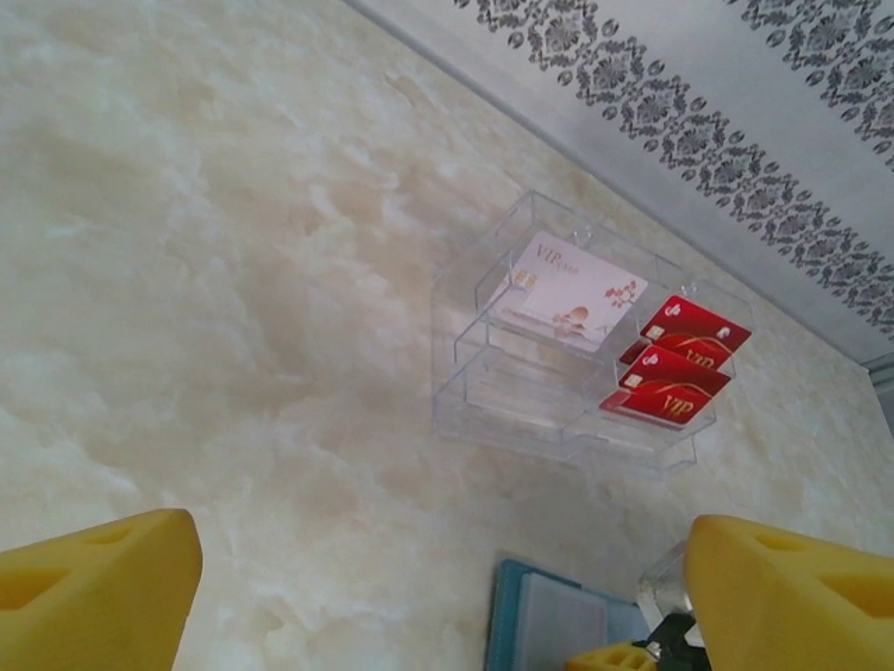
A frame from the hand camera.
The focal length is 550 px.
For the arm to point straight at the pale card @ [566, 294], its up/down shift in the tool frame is 4.0 cm down.
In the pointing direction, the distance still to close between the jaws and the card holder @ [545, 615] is 12.2 cm.
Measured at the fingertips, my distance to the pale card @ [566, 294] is 23.3 cm.
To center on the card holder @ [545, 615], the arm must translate right.
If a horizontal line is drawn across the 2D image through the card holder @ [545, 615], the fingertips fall above it.
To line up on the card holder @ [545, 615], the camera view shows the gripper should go down.
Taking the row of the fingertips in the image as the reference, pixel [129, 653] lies below it.
